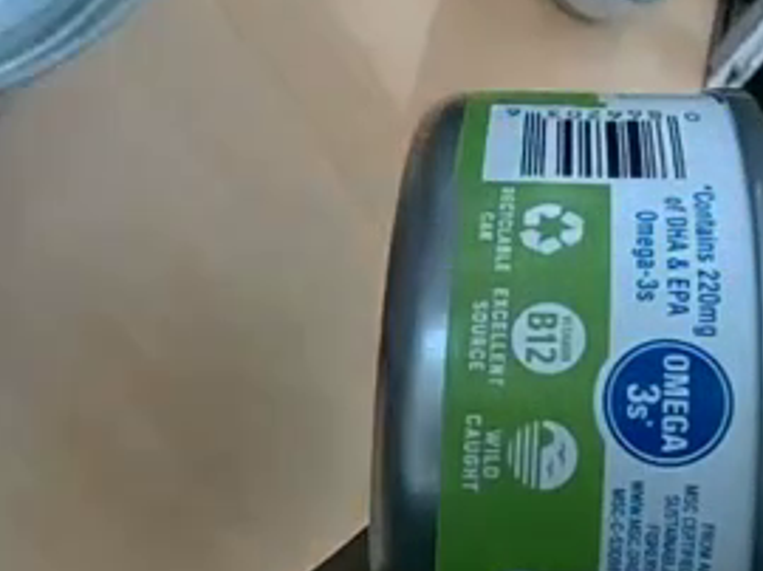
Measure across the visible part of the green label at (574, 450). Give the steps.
Actual size: about 2.6 cm
Opposite edges: (444, 444), (752, 460)
Size in the image = sqrt((752 - 444)^2 + (460 - 444)^2) = 308 px
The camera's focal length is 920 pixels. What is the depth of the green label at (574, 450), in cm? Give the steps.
Distance from the camera = focal length * actual size / size in the image = 920 * 2.6 / 308 = 7.8 cm
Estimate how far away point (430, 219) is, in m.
0.086
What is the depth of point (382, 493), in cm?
8.1
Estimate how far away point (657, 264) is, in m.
0.080
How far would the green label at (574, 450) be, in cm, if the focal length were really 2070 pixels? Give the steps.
Distance from the camera = focal length * actual size / size in the image = 2070 * 2.6 / 308 = 17.5 cm
